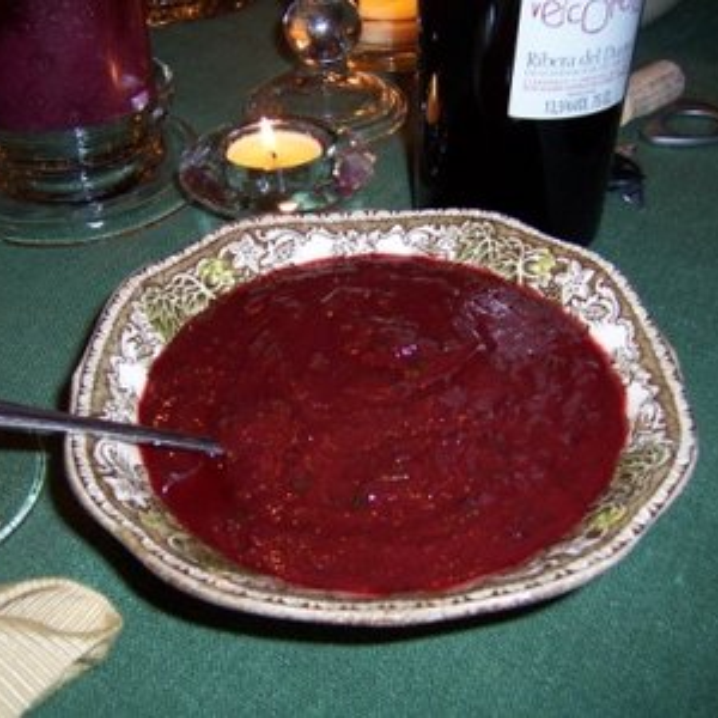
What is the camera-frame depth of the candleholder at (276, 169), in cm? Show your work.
Edge pixels: (178, 175), (375, 157)
Physical span across the view ≈ 8.5 cm
Apparent span = √((375 - 178)² + (175 - 157)²) = 198 px
Focal length ≈ 910 px
Distance = focal length · physical span / apparent span = 910 · 8.5 / 198 = 39.1 cm
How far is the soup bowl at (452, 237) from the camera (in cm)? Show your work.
Edge pixels: (62, 441), (697, 441)
Physical span across the view ≈ 17.9 cm
Apparent span = 697 - 62 = 635 px
Distance = focal length · physical span / apparent span = 910 · 17.9 / 635 = 25.7 cm
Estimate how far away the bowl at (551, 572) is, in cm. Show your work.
Edge pixels: (63, 438), (695, 438)
Physical span across the view ≈ 17.8 cm
Apparent span = 695 - 63 = 632 px
Distance = focal length · physical span / apparent span = 910 · 17.8 / 632 = 25.6 cm
